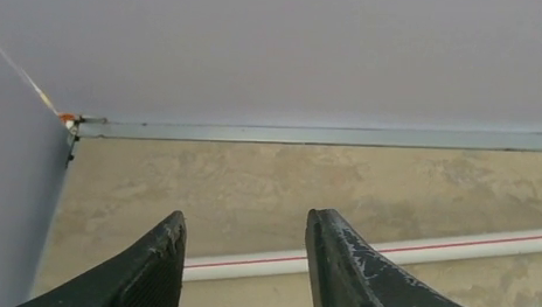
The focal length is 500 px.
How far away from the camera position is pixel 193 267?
1.882ft

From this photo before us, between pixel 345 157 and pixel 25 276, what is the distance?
0.412m

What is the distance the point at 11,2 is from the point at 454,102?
48.8 cm

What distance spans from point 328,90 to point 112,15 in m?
0.248

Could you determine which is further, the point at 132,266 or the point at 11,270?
the point at 11,270

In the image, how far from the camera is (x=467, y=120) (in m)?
0.617

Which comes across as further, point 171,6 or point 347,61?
point 347,61

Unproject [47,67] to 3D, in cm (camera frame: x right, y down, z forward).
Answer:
(-26.5, -10.2, 59.5)

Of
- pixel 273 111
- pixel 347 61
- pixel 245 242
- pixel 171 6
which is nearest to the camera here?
pixel 171 6

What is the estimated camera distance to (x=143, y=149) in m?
0.666

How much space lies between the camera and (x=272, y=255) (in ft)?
1.875

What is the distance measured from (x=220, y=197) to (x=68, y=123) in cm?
25.0

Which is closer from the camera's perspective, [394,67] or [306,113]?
[394,67]

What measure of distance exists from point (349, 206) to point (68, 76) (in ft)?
1.227

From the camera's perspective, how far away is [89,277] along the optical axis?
95 millimetres

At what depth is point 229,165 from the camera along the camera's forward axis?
64.4cm

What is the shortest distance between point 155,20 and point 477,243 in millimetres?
424

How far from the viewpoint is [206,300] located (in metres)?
0.568

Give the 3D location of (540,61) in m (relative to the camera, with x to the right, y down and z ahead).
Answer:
(0.275, -0.094, 0.499)

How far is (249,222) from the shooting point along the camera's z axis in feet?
1.987

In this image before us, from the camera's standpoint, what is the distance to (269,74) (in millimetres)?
564

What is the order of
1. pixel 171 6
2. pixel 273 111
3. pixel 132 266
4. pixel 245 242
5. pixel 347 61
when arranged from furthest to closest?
pixel 273 111, pixel 245 242, pixel 347 61, pixel 171 6, pixel 132 266

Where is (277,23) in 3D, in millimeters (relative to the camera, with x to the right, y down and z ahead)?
(6, -126, 485)
